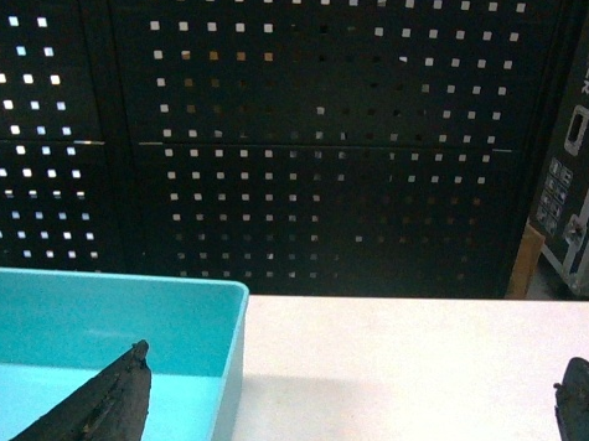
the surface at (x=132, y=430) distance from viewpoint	9.0 cm.
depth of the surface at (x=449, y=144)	76.3 cm.
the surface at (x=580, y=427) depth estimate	8.7 cm.
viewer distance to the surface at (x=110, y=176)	77.9 cm.
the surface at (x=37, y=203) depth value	80.3 cm.
